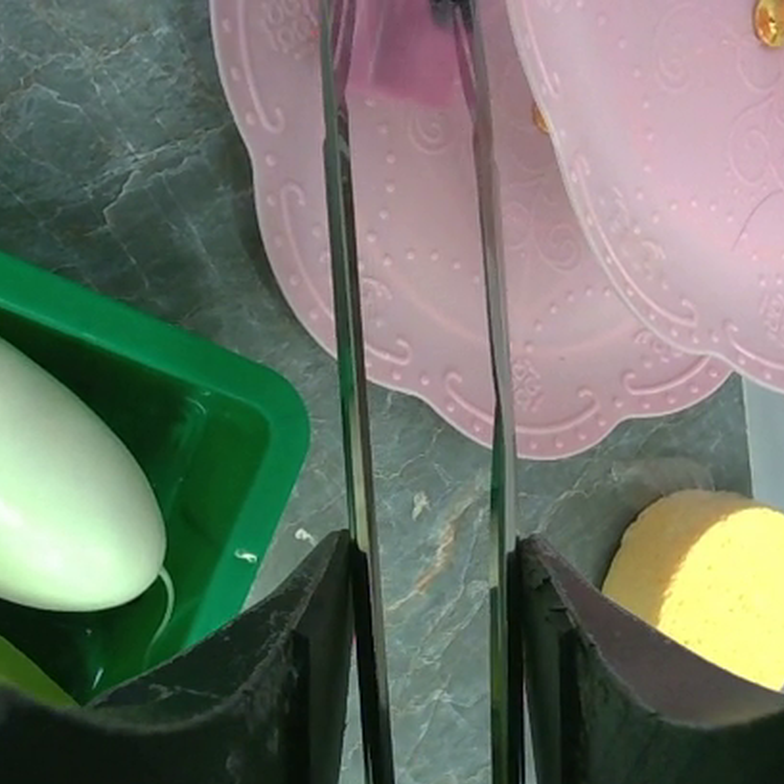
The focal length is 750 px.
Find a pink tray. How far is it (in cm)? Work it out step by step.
Location: (775, 200)
Opposite edges: (763, 48), (763, 382)
Size in the image = 382 − 48 = 334 px
Actual size ≈ 9.3 cm
Distance from the camera = focal length × actual size ÷ size in the image = 750 × 9.3 ÷ 334 = 20.9 cm
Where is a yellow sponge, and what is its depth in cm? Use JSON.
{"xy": [714, 566], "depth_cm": 32.7}
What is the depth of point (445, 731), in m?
0.320
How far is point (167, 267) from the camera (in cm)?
24.0
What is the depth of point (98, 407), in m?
0.229
